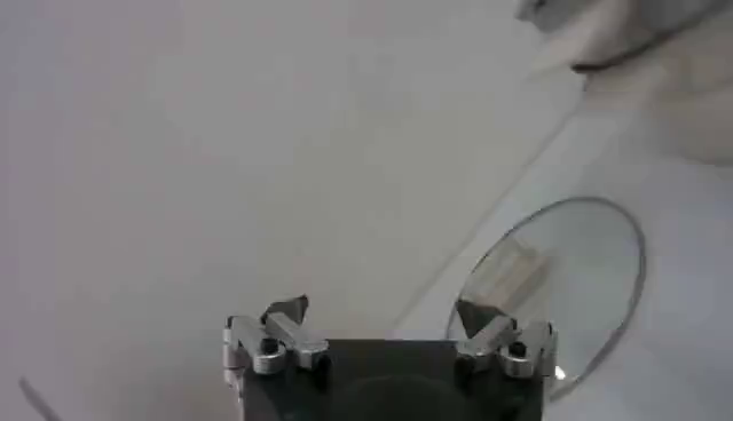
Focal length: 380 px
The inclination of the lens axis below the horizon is 8 deg.
